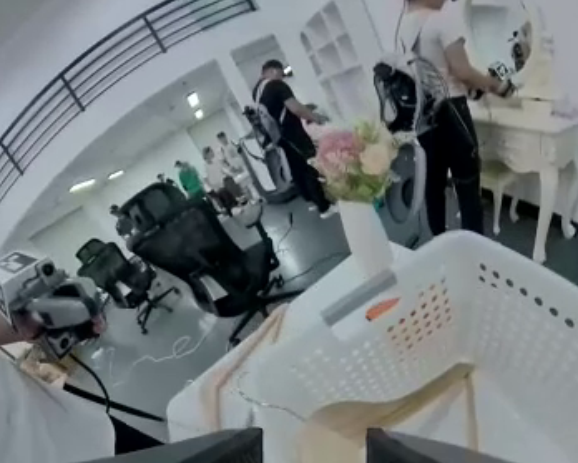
1. Which object lies further away from the lens, pixel (181, 224) or pixel (381, 392)?
Pixel (181, 224)
2. I want to know how far pixel (324, 218) is from the camera. In feet, please.
8.9 ft
3. what is distance of pixel (150, 282) to the camera
In feet, please.
8.5 ft
